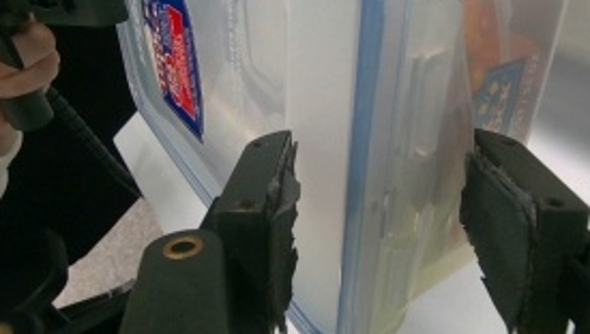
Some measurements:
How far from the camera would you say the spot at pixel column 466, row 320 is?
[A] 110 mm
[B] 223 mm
B
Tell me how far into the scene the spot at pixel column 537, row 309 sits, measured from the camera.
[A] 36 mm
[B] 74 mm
B
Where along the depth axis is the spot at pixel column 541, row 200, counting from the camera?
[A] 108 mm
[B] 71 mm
B
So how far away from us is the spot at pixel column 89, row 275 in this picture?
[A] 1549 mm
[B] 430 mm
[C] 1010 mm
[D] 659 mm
A
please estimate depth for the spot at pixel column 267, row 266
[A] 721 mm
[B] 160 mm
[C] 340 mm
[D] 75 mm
D
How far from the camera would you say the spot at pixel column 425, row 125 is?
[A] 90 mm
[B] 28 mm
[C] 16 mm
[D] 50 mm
A
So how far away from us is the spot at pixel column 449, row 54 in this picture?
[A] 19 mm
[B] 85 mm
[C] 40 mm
B
